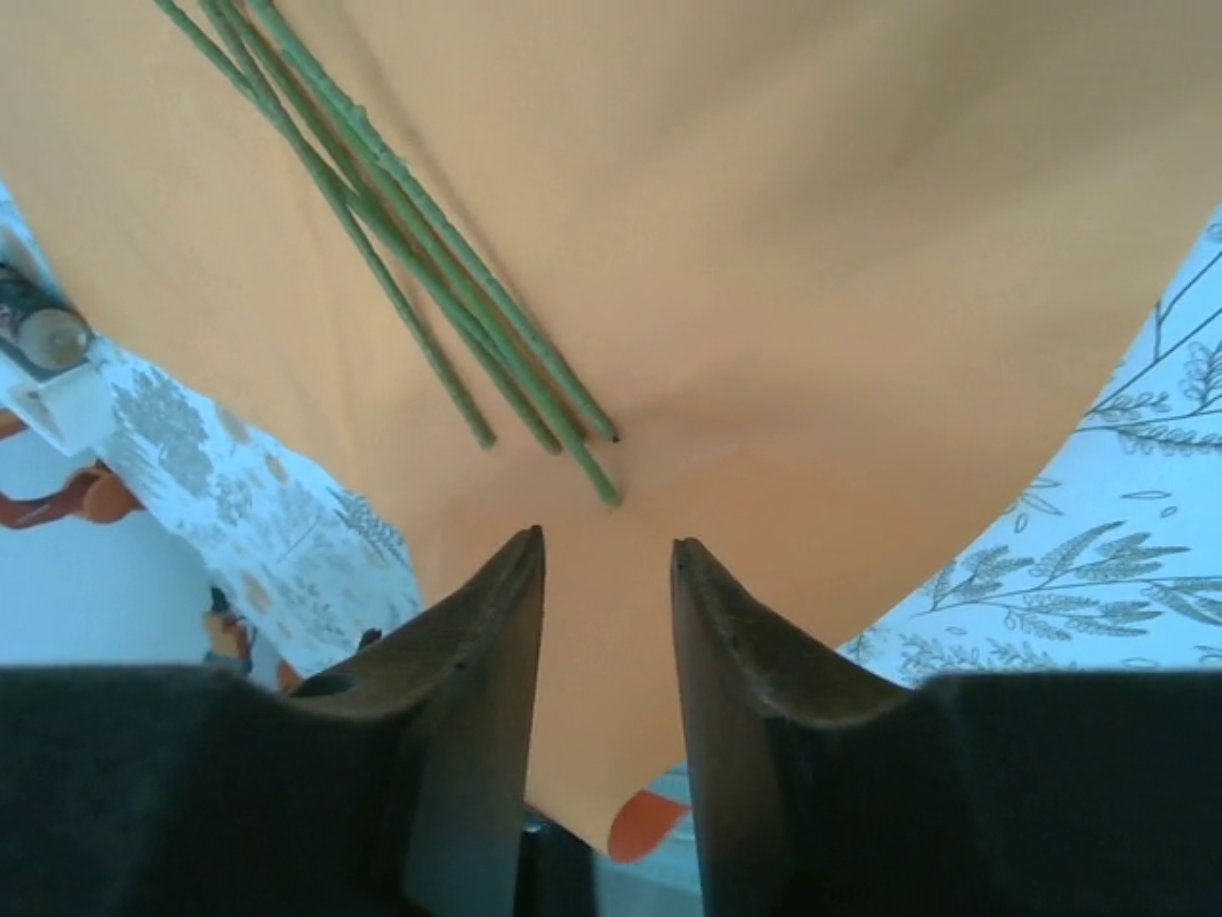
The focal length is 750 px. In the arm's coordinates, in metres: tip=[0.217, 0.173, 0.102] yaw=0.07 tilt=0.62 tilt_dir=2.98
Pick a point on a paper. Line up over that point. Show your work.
Paper: at (846, 247)
Spot straight below the gripper: (797, 345)
Error right in the image: about 0.007 m
Error up in the image: about 0.031 m
Image right, in the arm's axes = (cos(yaw), sin(yaw)) = (cos(0.07), sin(0.07)) = (0.998, 0.070)
Image up, in the arm's axes = (-sin(yaw), cos(yaw)) = (-0.070, 0.998)
Move = error right * image right + error up * image up = 0.007 * (0.998, 0.070) + 0.031 * (-0.070, 0.998) = (0.005, 0.031) m
Goal = tip + move = (0.217, 0.173) + (0.005, 0.031) = (0.222, 0.204) m
Length of the move = sqrt(0.005^2 + 0.031^2) = 0.031 m
Already lined up (within 0.02 m)? 0.031 >= 0.02, so no
